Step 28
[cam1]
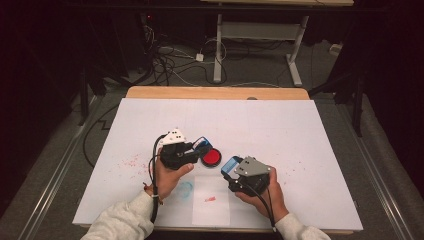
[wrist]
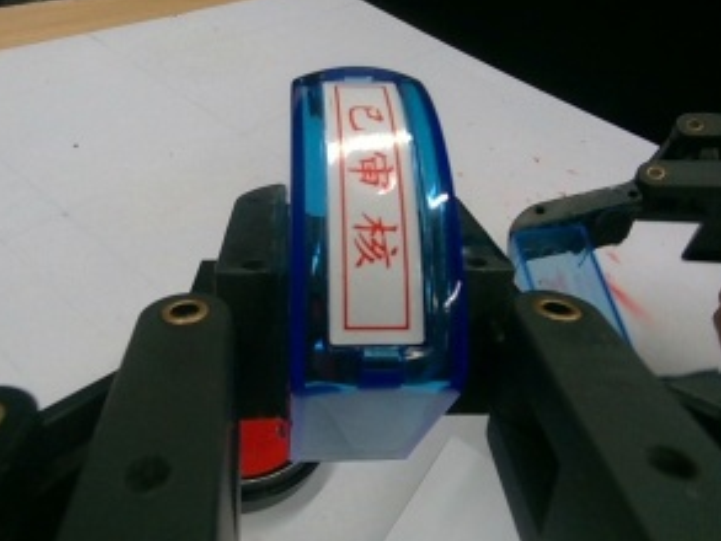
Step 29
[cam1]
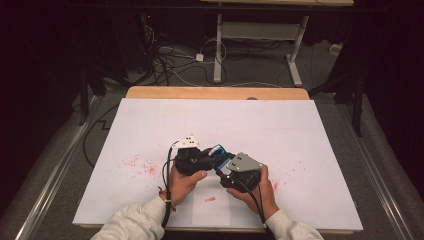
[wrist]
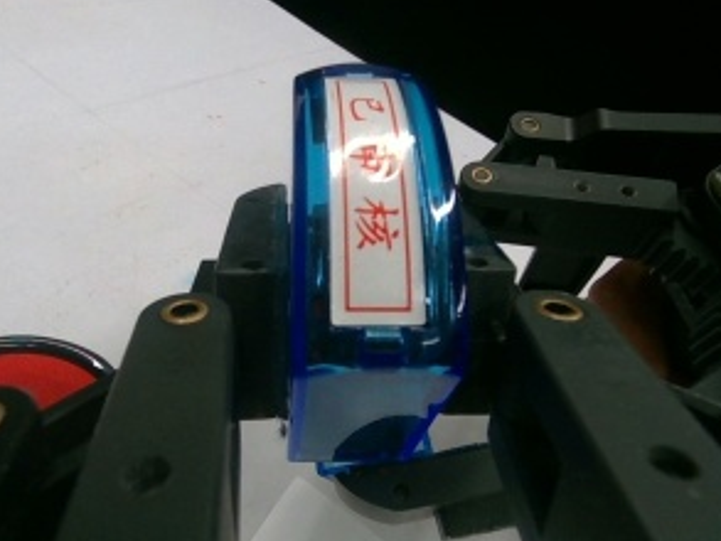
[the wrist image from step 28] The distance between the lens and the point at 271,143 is 32.0 cm.
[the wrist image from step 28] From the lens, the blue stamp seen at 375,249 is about 7.8 cm away.
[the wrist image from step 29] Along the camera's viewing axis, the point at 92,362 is 15.7 cm out.
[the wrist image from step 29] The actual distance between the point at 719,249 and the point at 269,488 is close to 13.9 cm.
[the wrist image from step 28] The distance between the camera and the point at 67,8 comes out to 39.9 cm.
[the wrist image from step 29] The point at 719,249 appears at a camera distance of 12.6 cm.
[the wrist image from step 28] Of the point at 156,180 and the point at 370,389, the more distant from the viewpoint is the point at 156,180.
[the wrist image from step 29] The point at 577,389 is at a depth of 6.4 cm.
